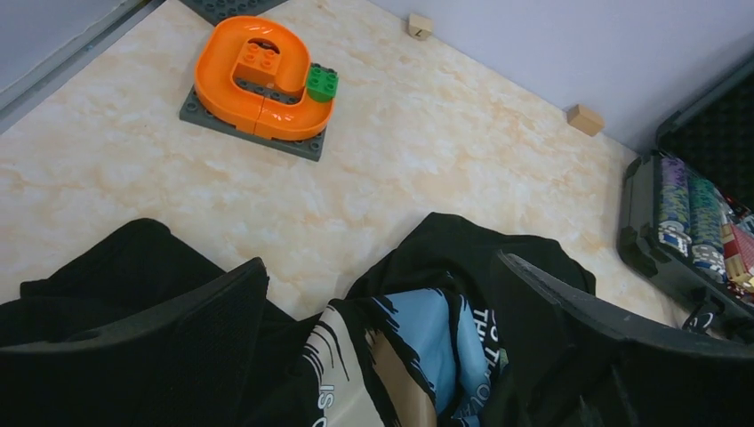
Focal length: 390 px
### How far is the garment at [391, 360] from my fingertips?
Roughly 14 centimetres.

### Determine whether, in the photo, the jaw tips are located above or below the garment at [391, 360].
Above.

